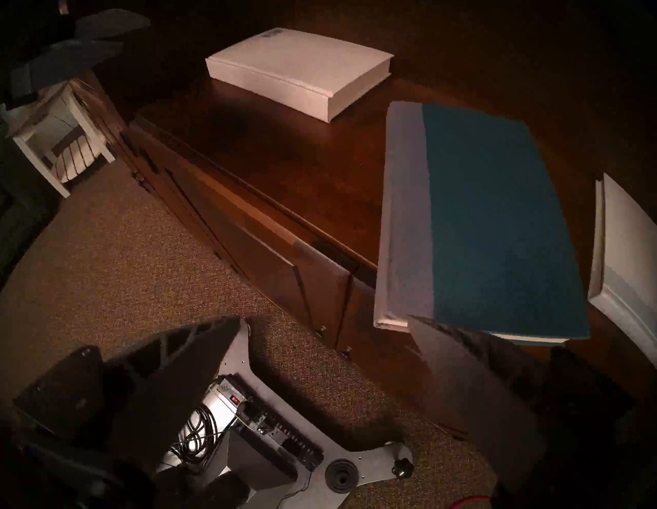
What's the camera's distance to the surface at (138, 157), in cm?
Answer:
Close to 44.1 centimeters.
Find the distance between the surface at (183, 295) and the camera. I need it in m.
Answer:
Roughly 1.009 meters.
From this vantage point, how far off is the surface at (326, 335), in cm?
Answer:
Roughly 52.3 centimeters.
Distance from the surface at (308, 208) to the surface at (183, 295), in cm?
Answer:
It's about 99.1 centimeters.
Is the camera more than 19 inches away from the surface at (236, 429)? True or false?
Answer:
True
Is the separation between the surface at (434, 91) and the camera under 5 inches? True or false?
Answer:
False
